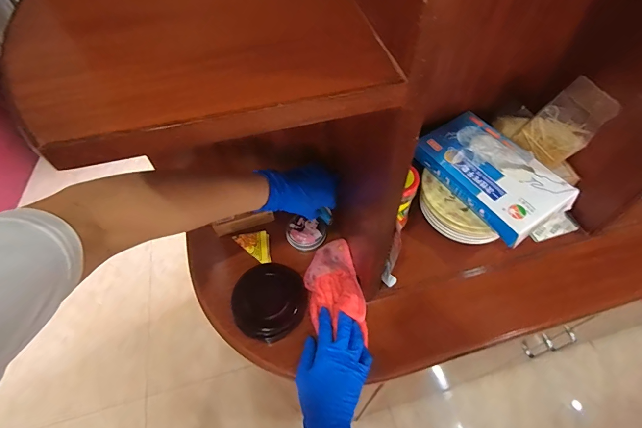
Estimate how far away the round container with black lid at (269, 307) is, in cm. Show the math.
Edge pixels: (270, 262), (270, 342)
Actual size ≈ 12.5 cm
Size in the image = 342 − 262 = 80 px
Focal length ≈ 360 px
Depth = focal length × actual size / size in the image = 360 × 12.5 / 80 = 56.2 cm
